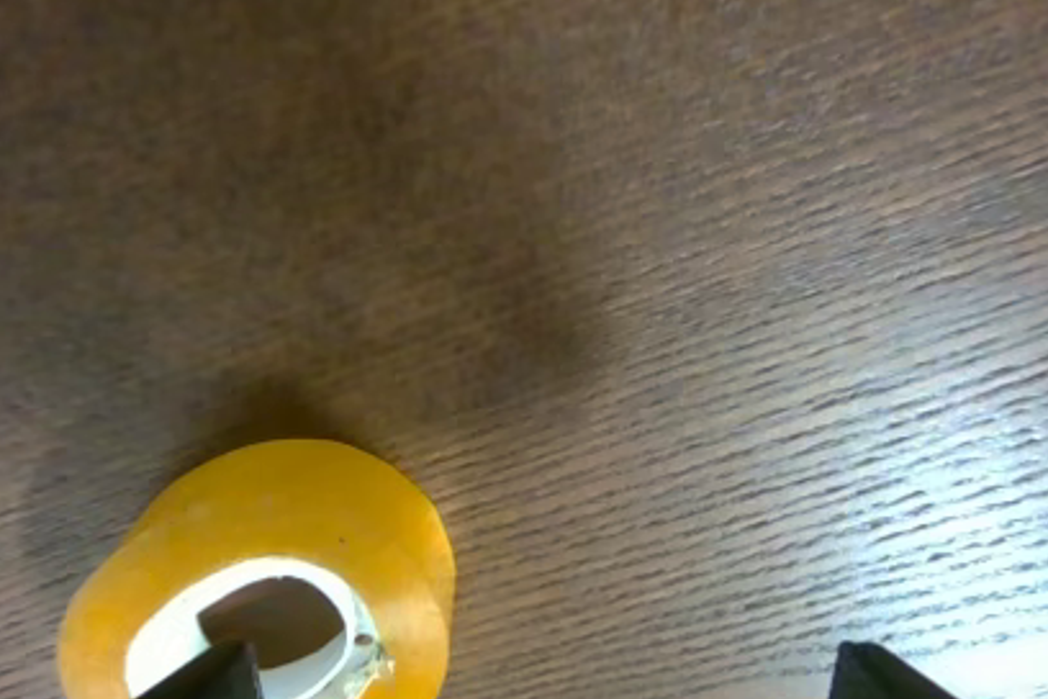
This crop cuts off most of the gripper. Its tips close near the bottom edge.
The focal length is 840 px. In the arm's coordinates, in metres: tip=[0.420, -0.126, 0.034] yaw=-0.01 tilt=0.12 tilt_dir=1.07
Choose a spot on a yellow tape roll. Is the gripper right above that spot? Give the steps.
Yellow tape roll: pixel (255, 615)
Spot straight below the gripper: (538, 507)
Error right in the picture ~ -0.047 m
Error up in the picture ~ -0.018 m
Picture right, in the arm's axes = (cos(yaw), sin(yaw)) = (cos(-0.01), sin(-0.01)) = (1.000, -0.010)
Picture up, in the arm's axes = (-sin(yaw), cos(yaw)) = (0.010, 1.000)
Move = error right * picture right + error up * picture up = -0.047 * (1.000, -0.010) + (-0.018) * (0.010, 1.000) = (-0.047, -0.018) m
Goal = tip + move = (0.420, -0.126) + (-0.047, -0.018) = (0.373, -0.144) m
Length of the move = sqrt((-0.047)**2 + (-0.018)**2) = 0.050 m
Lined up (within 0.02 m)? 0.050 >= 0.02, so no
